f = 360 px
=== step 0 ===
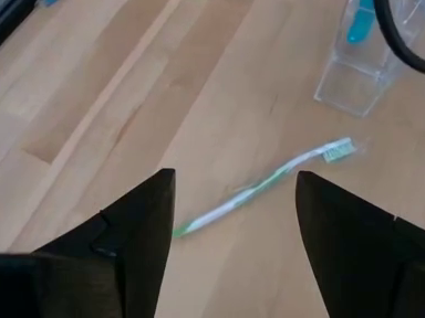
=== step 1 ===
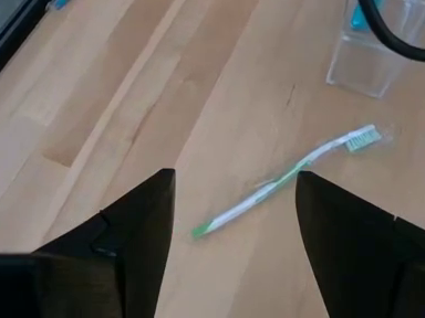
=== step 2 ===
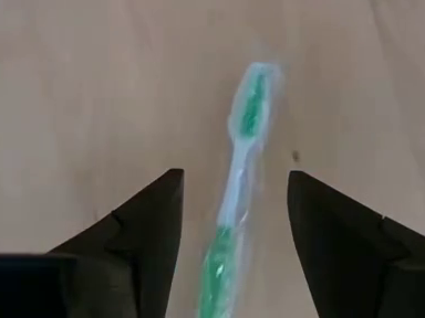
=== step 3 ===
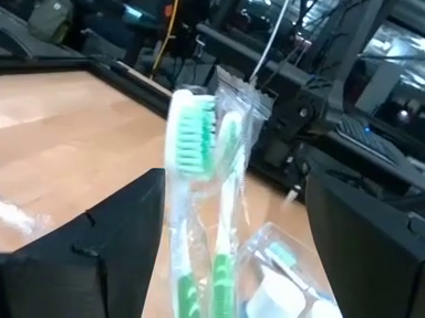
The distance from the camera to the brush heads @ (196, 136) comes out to 122 mm.
